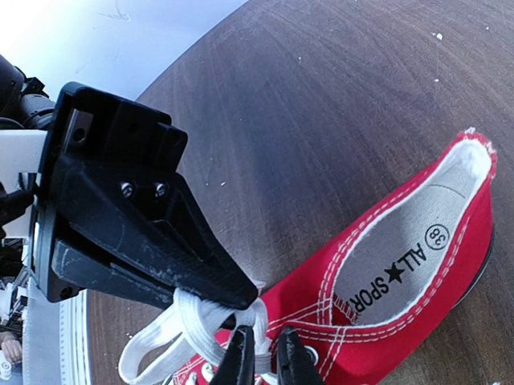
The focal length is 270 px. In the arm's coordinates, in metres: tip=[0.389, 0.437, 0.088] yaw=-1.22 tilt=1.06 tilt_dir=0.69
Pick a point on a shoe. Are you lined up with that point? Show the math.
Shoe: at (370, 296)
Where the gripper would land if it went straight down: (266, 336)
Offset right in the image ≈ 0.032 m
Offset up in the image ≈ 0.017 m
Image right, in the arm's axes = (cos(yaw), sin(yaw)) = (cos(-1.22), sin(-1.22)) = (0.344, -0.939)
Image up, in the arm's axes = (-sin(yaw), cos(yaw)) = (0.939, 0.344)
Move = offset right × image right + offset up × image up = 0.032 × (0.344, -0.939) + 0.017 × (0.939, 0.344) = (0.027, -0.024) m
Target = tip + move = (0.389, 0.437) + (0.027, -0.024) = (0.416, 0.413) m
Distance to move = √(0.027² + (-0.024)²) = 0.036 m
Lined up (within 0.02 m)? 0.036 ≥ 0.02, so no
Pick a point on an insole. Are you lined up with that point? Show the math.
Insole: at (391, 265)
Where the gripper would land if it went straight down: (266, 336)
Offset right in the image ≈ 0.045 m
Offset up in the image ≈ 0.030 m
Image right, in the arm's axes = (cos(yaw), sin(yaw)) = (cos(-1.22), sin(-1.22)) = (0.344, -0.939)
Image up, in the arm's axes = (-sin(yaw), cos(yaw)) = (0.939, 0.344)
Move = offset right × image right + offset up × image up = 0.045 × (0.344, -0.939) + 0.030 × (0.939, 0.344) = (0.044, -0.032) m
Target = tip + move = (0.389, 0.437) + (0.044, -0.032) = (0.433, 0.405) m
Distance to move = √(0.044² + (-0.032)²) = 0.054 m
Lined up (within 0.02 m)? 0.054 ≥ 0.02, so no
